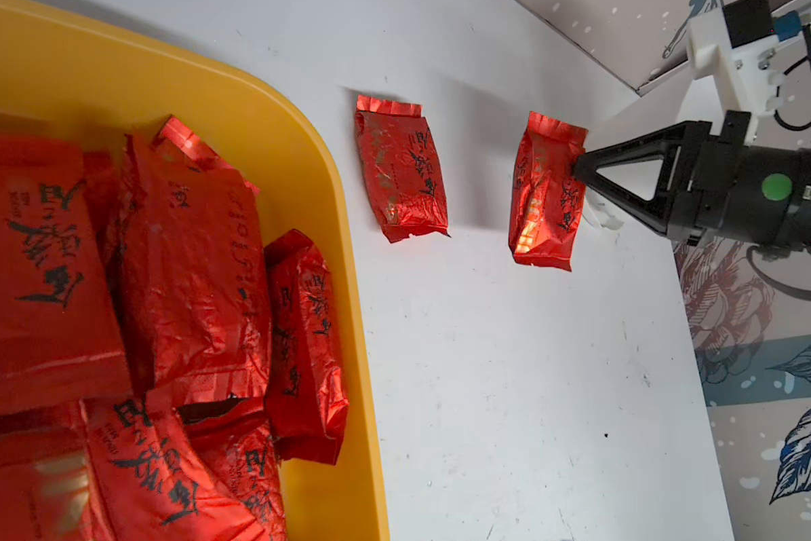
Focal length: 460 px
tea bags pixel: [23, 300]
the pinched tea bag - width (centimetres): 5.6
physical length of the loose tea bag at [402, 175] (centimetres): 9.5
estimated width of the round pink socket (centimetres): not in frame
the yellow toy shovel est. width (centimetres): no yellow toy shovel visible
